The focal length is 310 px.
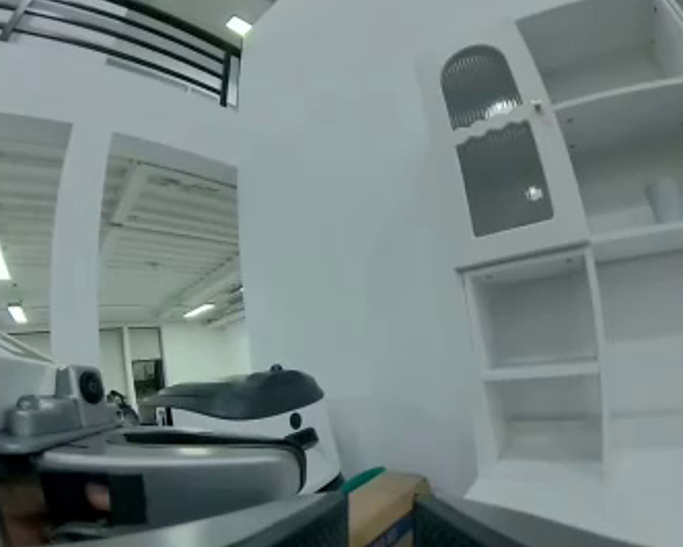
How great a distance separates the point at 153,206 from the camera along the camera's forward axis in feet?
8.254

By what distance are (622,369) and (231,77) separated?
9.626 feet

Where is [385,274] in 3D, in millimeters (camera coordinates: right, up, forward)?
(157, -1, 1114)

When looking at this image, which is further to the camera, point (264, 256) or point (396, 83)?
point (264, 256)

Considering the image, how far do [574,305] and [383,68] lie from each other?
117.7 cm

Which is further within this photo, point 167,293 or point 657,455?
point 167,293

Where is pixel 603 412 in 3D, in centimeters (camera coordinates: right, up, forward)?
(50.8, -24.4, 43.6)

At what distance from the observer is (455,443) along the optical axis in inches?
32.91

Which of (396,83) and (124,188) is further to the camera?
(124,188)

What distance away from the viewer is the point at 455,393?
2.848ft

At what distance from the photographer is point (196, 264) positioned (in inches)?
153.53

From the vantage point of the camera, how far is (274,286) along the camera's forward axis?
5.113 feet

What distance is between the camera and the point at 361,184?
1.251 m

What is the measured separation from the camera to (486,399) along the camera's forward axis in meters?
0.614

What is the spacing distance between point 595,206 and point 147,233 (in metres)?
3.340

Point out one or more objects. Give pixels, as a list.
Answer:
- shelf [679,233]

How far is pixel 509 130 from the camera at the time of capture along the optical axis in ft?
2.097

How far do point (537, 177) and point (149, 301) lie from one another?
18.734 feet
